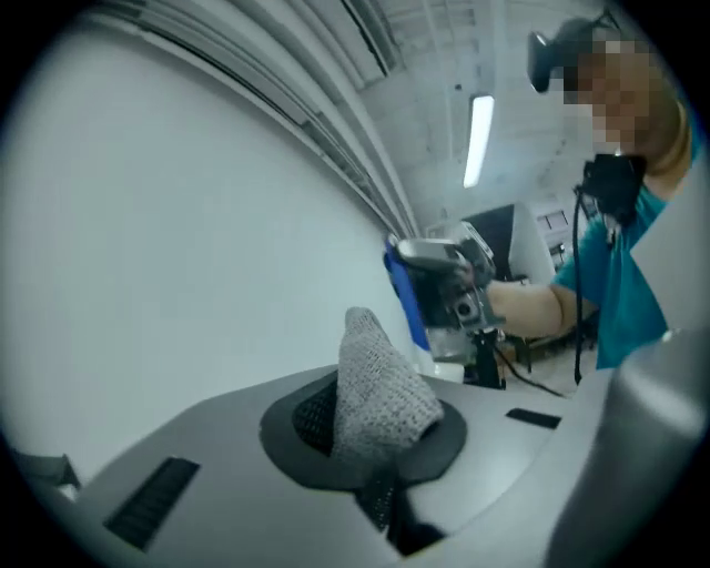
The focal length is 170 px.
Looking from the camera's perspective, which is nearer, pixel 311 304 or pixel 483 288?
pixel 483 288

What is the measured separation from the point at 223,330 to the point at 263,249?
34.8cm

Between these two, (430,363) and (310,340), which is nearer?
(310,340)

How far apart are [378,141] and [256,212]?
1.100 meters

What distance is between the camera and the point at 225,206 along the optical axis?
19.49 inches

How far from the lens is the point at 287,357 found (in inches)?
23.28

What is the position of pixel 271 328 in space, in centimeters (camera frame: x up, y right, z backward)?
(-17.4, -30.5, -56.4)

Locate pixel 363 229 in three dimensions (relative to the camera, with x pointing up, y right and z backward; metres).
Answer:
(0.578, 0.097, -1.776)

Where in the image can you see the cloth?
(377, 388)

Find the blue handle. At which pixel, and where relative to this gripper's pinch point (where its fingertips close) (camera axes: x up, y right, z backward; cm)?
[404,296], offset (3.8, 4.3, -5.6)

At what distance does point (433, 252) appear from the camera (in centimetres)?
17.8

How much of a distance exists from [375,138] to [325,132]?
1.252ft

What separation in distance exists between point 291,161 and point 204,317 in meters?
1.033

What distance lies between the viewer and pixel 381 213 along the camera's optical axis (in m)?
2.069

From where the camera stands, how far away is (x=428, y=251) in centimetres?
17.7

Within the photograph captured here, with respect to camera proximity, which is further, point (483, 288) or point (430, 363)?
point (430, 363)

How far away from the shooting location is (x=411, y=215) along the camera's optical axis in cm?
228.4

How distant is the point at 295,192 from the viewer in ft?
2.929

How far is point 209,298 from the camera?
0.396 meters
